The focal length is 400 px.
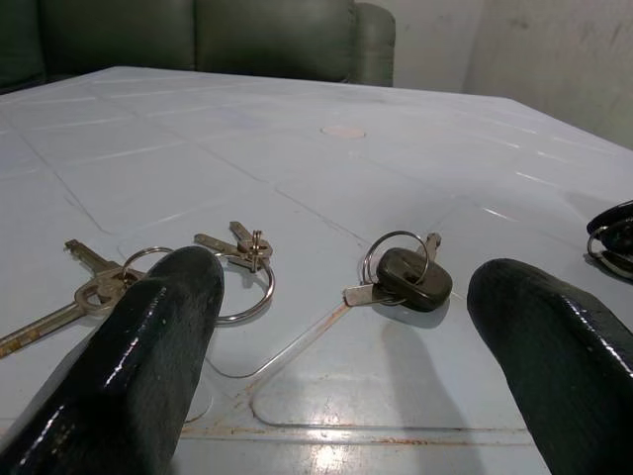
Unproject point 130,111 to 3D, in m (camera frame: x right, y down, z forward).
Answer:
(-0.210, -0.133, 0.438)

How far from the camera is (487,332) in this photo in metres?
0.096

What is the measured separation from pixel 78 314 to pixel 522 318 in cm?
14.7

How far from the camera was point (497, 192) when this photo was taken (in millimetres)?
316

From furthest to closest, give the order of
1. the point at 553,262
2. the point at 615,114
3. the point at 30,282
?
the point at 615,114
the point at 553,262
the point at 30,282

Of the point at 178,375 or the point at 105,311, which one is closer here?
the point at 178,375

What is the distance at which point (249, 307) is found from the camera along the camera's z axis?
0.164 metres

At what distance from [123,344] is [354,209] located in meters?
0.207

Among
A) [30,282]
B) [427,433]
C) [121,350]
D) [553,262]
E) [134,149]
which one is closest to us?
[121,350]

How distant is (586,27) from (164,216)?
1219mm

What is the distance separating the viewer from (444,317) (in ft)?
0.557

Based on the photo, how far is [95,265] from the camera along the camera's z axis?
173mm

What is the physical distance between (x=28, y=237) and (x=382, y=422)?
183 millimetres

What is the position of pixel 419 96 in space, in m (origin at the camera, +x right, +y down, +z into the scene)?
(0.173, -0.241, 0.708)

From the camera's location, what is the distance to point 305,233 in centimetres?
22.4

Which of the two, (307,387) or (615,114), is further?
(615,114)

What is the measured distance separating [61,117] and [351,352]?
0.394 meters

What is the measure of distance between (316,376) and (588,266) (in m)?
0.174

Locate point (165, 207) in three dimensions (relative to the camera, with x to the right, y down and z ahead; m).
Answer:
(-0.091, -0.015, 0.235)

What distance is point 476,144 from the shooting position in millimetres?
450

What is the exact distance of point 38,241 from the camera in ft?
0.619

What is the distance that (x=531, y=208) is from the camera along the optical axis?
292mm

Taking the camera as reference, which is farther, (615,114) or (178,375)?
(615,114)
